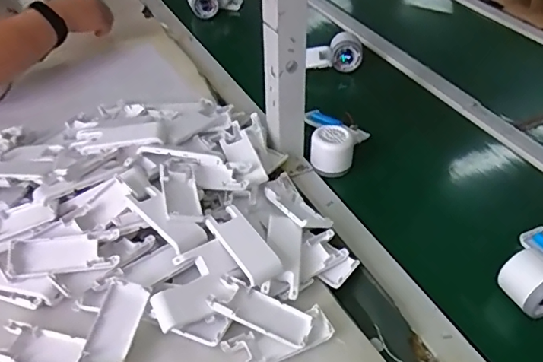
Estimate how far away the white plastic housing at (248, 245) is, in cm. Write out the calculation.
Endpoints: (226, 208), (276, 276)
Actual size ≈ 9.0 cm
Size in the image = sqrt((276 - 226)^2 + (276 - 208)^2) = 84 px
Focal length ≈ 500 px
Depth = focal length * actual size / size in the image = 500 * 9.0 / 84 = 53.6 cm
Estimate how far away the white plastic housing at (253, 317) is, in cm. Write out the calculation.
Endpoints: (209, 297), (305, 345)
Actual size ≈ 10.5 cm
Size in the image = sqrt((305 - 209)^2 + (345 - 297)^2) = 107 px
Depth = focal length * actual size / size in the image = 500 * 10.5 / 107 = 49.1 cm
